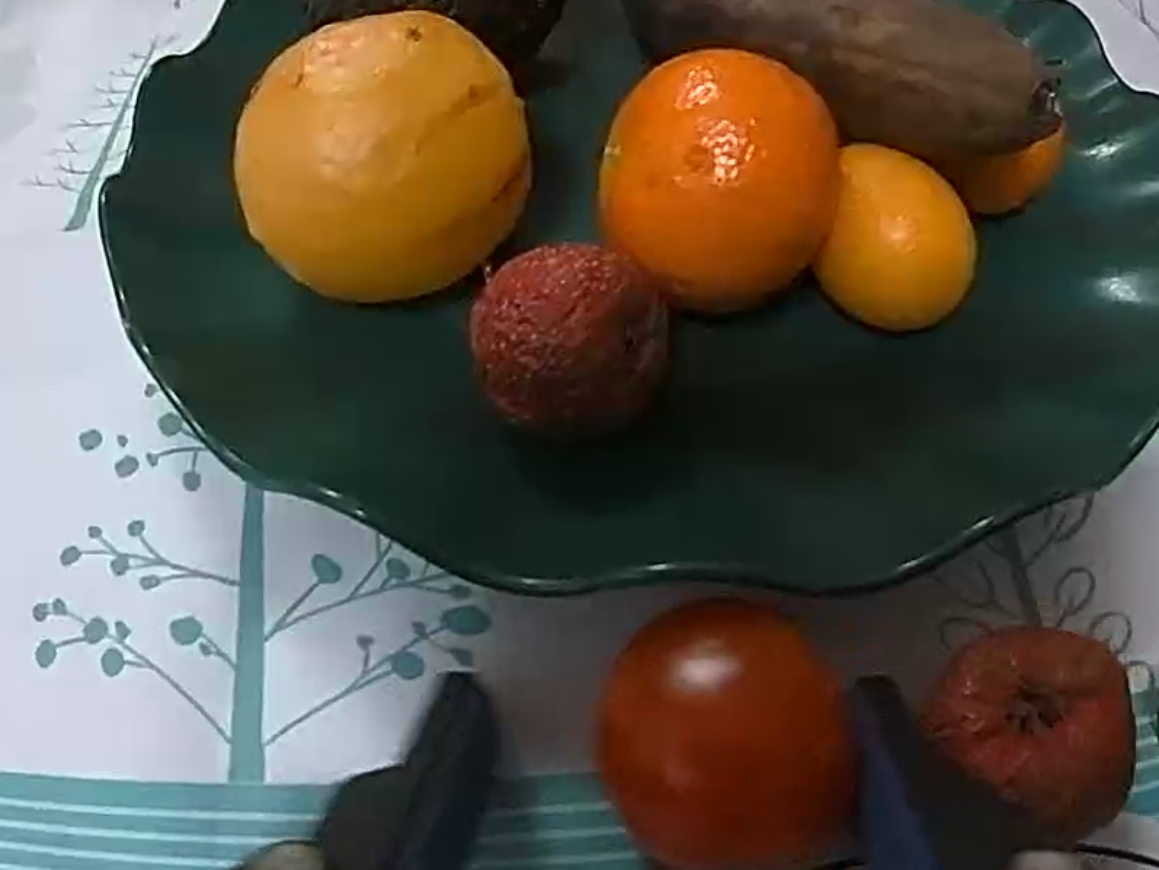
object width the tomato at (719, 739) (metres) ... 0.031
sensor-to-dark green wavy plate at (807, 451) distance (metres) ... 0.143
